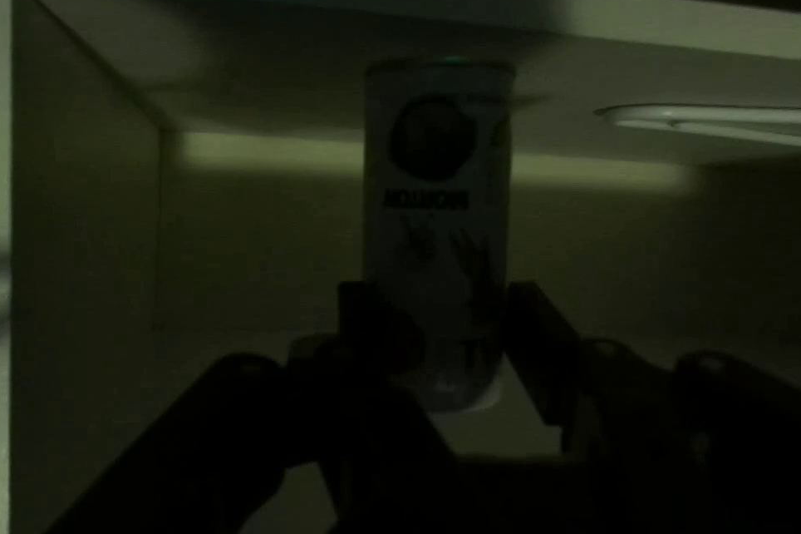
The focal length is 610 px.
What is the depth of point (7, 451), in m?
0.144
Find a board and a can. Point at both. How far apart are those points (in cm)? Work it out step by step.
Board: pixel (667, 18), depth: about 16.2 cm
Can: pixel (439, 175), depth: about 15.4 cm
Offset across the image: about 7.5 cm
Depth offset = 16.2 - 15.4 = 0.8 cm
Distance = sqrt(offset across the image^2 + depth offset^2) = sqrt(7.5^2 + 0.8^2) = 7.5 cm
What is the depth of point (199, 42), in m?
0.187
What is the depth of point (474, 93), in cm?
15.4
